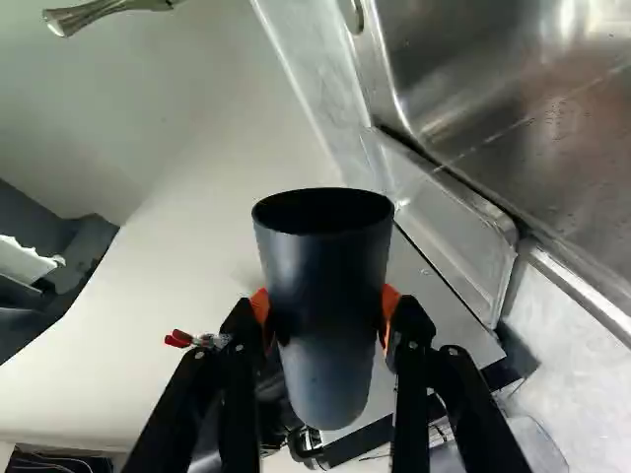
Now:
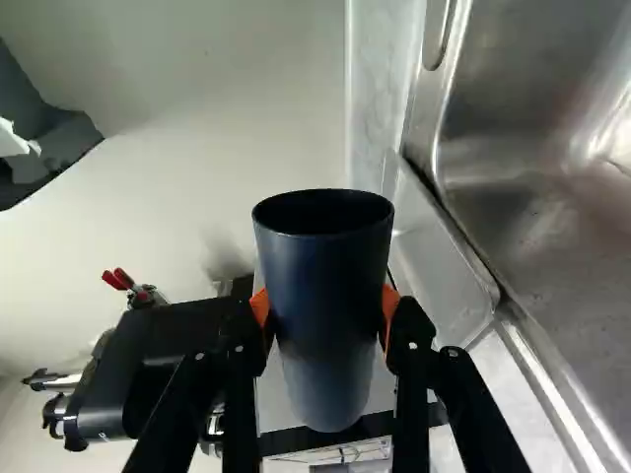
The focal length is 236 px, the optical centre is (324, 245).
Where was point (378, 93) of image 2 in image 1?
[325, 78]
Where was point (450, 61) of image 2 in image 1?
[370, 15]
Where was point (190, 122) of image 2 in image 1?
[178, 183]
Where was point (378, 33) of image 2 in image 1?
[298, 23]
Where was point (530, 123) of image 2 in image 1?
[487, 32]
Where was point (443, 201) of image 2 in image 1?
[427, 153]
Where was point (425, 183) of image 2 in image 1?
[405, 142]
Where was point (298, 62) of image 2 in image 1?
[241, 87]
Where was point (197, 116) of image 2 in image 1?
[181, 176]
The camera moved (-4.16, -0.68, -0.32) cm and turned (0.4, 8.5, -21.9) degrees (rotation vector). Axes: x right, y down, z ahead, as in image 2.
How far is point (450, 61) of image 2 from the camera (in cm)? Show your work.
Match in image 1: (370, 15)
Lens distortion: small
Corrected for the turn = (370, 15) rotated by (-0.4, -8.5, 21.9) degrees = (413, 53)
Parallax in x = 413 − 450 = -37 px
Pixels from centre = 413 − 324 = 89 px
Depth = (focal length × move right − pixels from centre × move ahead) / parallax = (236 × (-4.16) − 89 × (-0.32)) / (-37) = (-981.76 − (-28.48)) / (-37) = -953.28 / (-37) = 25.8 cm
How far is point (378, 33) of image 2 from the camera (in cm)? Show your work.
Match in image 1: (298, 23)
Lens distortion: small
Corrected for the turn = (298, 23) rotated by (-0.4, -8.5, 21.9) degrees = (348, 26)
Parallax in x = 348 − 378 = -30 px
Pixels from centre = 348 − 324 = 24 px
Depth = (focal length × move right − pixels from centre × move ahead) / parallax = (236 × (-4.16) − 24 × (-0.32)) / (-30) = (-981.76 − (-7.68)) / (-30) = -974.08 / (-30) = 32.5 cm
